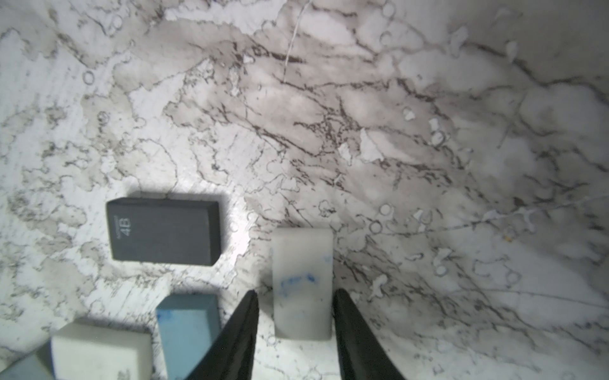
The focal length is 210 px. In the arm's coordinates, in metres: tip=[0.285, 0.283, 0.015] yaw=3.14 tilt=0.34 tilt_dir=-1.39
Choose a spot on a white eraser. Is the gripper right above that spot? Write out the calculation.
White eraser: pixel (301, 256)
Going straight down, the gripper lands at: (298, 305)
Error right in the image ≈ 0.002 m
Error up in the image ≈ 0.024 m
Image right, in the arm's axes = (cos(yaw), sin(yaw)) = (cos(3.14), sin(3.14)) = (-1.000, 0.002)
Image up, in the arm's axes = (-sin(yaw), cos(yaw)) = (-0.002, -1.000)
Move = error right · image right + error up · image up = 0.002 · (-1.000, 0.002) + 0.024 · (-0.002, -1.000) = (-0.002, -0.024) m
Target = tip + move = (0.285, 0.283) + (-0.002, -0.024) = (0.283, 0.259) m
Length of the move = √((-0.002)² + (-0.024)²) = 0.024 m
Lined up (within 0.02 m)? 0.024 ≥ 0.02, so no
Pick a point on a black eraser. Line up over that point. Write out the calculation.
Black eraser: pixel (163, 231)
Going straight down, the gripper lands at: (298, 305)
Error right in the image ≈ -0.056 m
Error up in the image ≈ 0.032 m
Image right, in the arm's axes = (cos(yaw), sin(yaw)) = (cos(3.14), sin(3.14)) = (-1.000, 0.002)
Image up, in the arm's axes = (-sin(yaw), cos(yaw)) = (-0.002, -1.000)
Move = error right · image right + error up · image up = -0.056 · (-1.000, 0.002) + 0.032 · (-0.002, -1.000) = (0.056, -0.032) m
Target = tip + move = (0.285, 0.283) + (0.056, -0.032) = (0.341, 0.251) m
Length of the move = √(0.056² + (-0.032)²) = 0.064 m
Lined up before moving (within 0.02 m)? 0.064 ≥ 0.02, so no
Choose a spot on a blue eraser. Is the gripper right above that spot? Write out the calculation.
Blue eraser: pixel (187, 325)
Going straight down, the gripper lands at: (298, 305)
Error right in the image ≈ -0.049 m
Error up in the image ≈ -0.010 m
Image right, in the arm's axes = (cos(yaw), sin(yaw)) = (cos(3.14), sin(3.14)) = (-1.000, 0.002)
Image up, in the arm's axes = (-sin(yaw), cos(yaw)) = (-0.002, -1.000)
Move = error right · image right + error up · image up = -0.049 · (-1.000, 0.002) + (-0.010) · (-0.002, -1.000) = (0.049, 0.010) m
Target = tip + move = (0.285, 0.283) + (0.049, 0.010) = (0.334, 0.293) m
Length of the move = √(0.049² + 0.010²) = 0.050 m
Lined up (within 0.02 m)? 0.050 ≥ 0.02, so no
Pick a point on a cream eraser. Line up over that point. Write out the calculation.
Cream eraser: pixel (98, 352)
Going straight down, the gripper lands at: (298, 305)
Error right in the image ≈ -0.095 m
Error up in the image ≈ -0.027 m
Image right, in the arm's axes = (cos(yaw), sin(yaw)) = (cos(3.14), sin(3.14)) = (-1.000, 0.002)
Image up, in the arm's axes = (-sin(yaw), cos(yaw)) = (-0.002, -1.000)
Move = error right · image right + error up · image up = -0.095 · (-1.000, 0.002) + (-0.027) · (-0.002, -1.000) = (0.095, 0.027) m
Target = tip + move = (0.285, 0.283) + (0.095, 0.027) = (0.380, 0.310) m
Length of the move = √(0.095² + 0.027²) = 0.099 m
Lined up before moving (within 0.02 m)? 0.099 ≥ 0.02, so no
